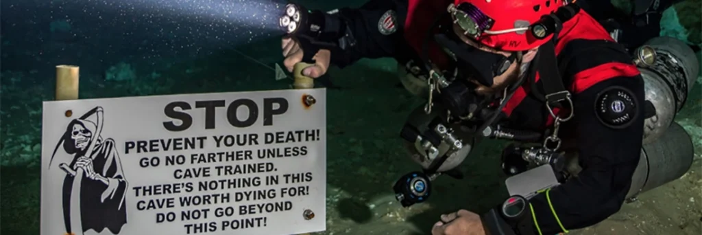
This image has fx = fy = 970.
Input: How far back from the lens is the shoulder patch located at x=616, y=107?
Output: Around 1.73 metres.
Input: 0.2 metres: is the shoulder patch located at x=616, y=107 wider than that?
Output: No.
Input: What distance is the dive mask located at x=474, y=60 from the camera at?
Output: Around 1.77 metres.
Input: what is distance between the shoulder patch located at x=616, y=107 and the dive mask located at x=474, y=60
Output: Around 0.27 metres.
